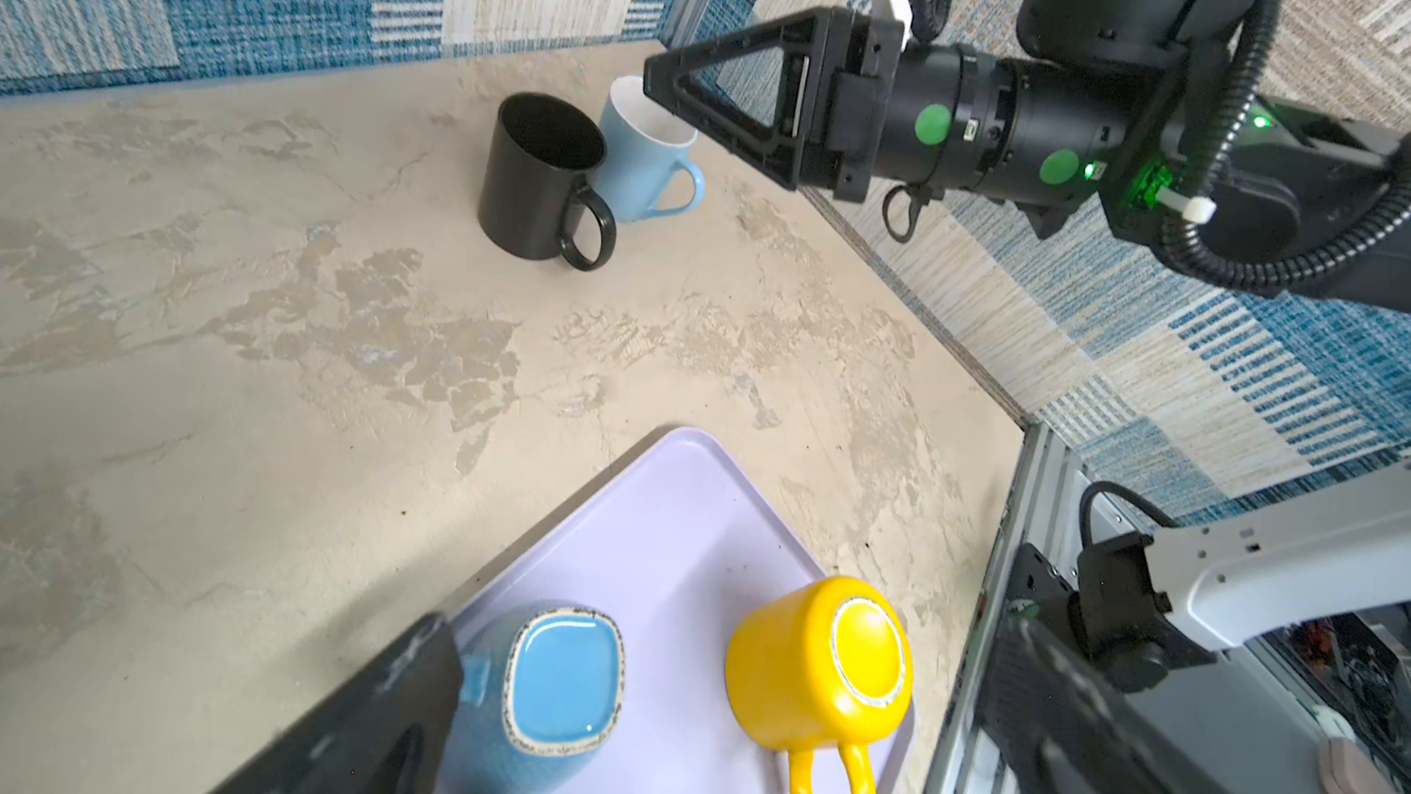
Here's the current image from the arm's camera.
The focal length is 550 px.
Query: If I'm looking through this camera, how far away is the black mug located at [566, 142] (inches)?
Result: Somewhere near 17.8 in.
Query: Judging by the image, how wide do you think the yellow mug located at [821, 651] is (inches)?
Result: Approximately 4.0 in.
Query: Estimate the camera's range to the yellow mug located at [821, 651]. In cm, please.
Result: I'd estimate 29.2 cm.
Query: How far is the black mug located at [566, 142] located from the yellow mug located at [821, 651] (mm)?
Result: Roughly 394 mm in a straight line.
